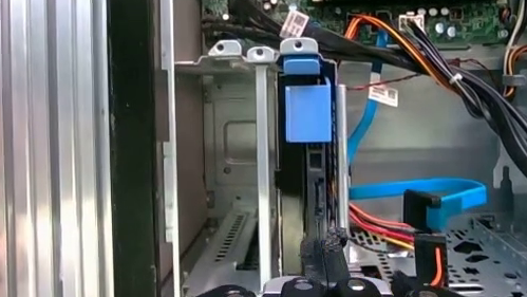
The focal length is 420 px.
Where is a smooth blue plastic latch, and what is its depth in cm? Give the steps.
Pixel: (307, 103)
Endpoints: (308, 86), (308, 142)
Span in the image = 142 − 86 = 56 px
Real span ≈ 2.6 cm
Depth = focal length × real span / span in the image = 420 × 2.6 / 56 = 19.5 cm
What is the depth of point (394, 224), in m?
0.23
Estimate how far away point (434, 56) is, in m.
0.28
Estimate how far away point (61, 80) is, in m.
0.35
